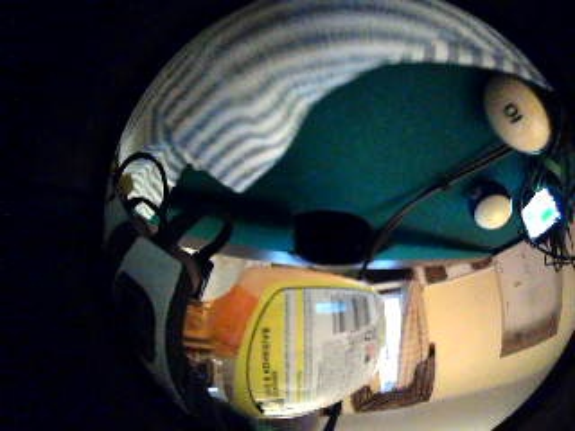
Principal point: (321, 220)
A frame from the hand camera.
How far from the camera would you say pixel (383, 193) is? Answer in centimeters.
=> approximately 13.1 cm
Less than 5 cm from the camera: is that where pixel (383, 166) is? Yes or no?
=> no
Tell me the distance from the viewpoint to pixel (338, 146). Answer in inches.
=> approximately 3.7 in
